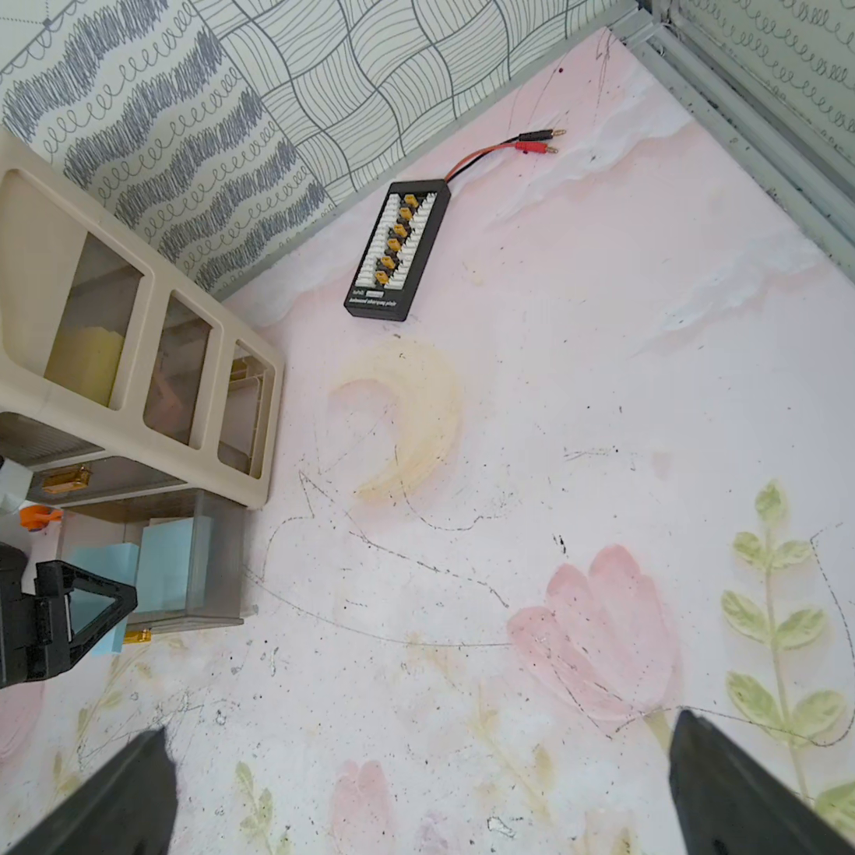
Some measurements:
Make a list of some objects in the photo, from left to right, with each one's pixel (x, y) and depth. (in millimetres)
1. yellow sponge: [84, 360]; 357 mm
2. black parallel charging board: [385, 285]; 512 mm

